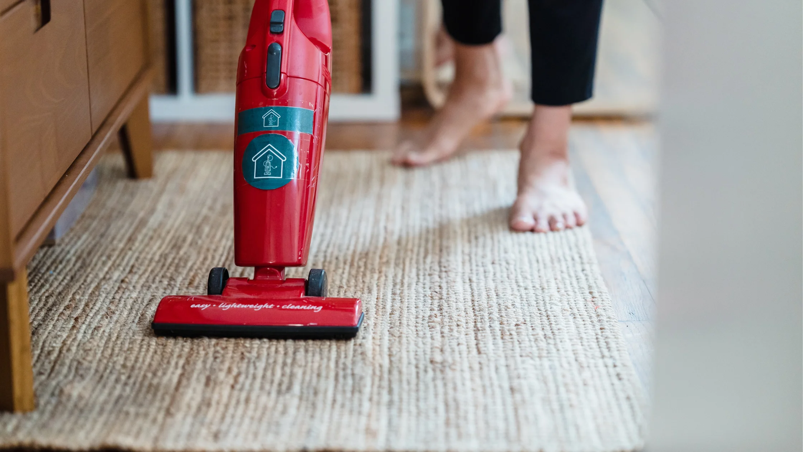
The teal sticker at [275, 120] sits 1.47m from the camera.
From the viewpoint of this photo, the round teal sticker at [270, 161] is 1.46m away.
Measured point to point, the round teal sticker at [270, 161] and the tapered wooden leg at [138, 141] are 0.56m apart.
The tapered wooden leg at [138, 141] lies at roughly 1.95m from the camera.
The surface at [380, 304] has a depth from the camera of 1.57m.
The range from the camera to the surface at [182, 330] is 1.47m.
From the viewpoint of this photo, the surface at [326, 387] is 1.40m away.
